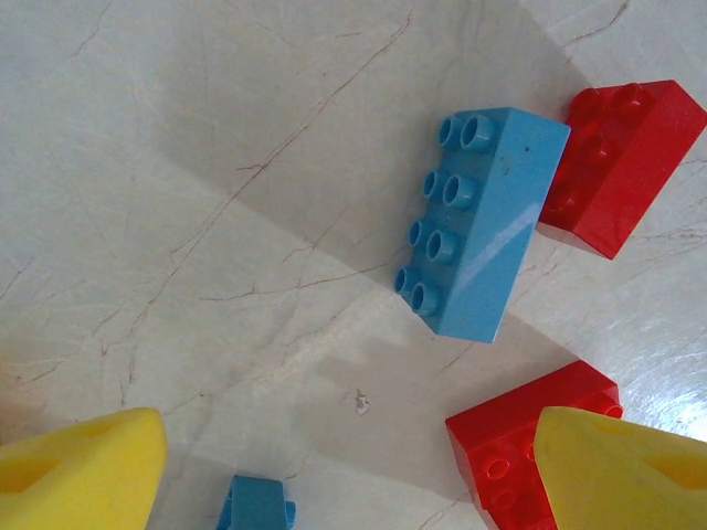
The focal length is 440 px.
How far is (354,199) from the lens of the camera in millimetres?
137

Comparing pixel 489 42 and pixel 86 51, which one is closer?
pixel 86 51

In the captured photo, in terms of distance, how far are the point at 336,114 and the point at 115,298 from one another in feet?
0.284

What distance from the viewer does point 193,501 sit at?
15.7cm

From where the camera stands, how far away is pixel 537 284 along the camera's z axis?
0.533 ft

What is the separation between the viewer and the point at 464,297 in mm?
120

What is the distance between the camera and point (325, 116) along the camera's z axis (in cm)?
12.8

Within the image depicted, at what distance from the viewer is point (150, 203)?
12.4 centimetres

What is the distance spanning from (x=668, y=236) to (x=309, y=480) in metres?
0.170

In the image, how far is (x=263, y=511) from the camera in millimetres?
147

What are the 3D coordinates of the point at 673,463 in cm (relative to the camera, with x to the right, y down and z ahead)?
(5.2, 3.1, 6.9)

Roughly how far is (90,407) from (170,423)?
0.025 meters

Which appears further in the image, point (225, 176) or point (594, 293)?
point (594, 293)

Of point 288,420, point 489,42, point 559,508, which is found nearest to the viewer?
point 559,508

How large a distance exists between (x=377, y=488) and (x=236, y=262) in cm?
11.0

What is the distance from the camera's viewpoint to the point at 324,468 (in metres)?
0.166

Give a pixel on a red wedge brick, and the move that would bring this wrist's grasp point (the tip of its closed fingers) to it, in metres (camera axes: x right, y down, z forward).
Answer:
(619,156), offset (0.074, -0.066, 0.026)

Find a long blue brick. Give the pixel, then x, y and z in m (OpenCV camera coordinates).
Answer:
(481, 220), at (0.035, -0.012, 0.114)

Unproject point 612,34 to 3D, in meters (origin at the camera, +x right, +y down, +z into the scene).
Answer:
(0.087, -0.076, 0.140)
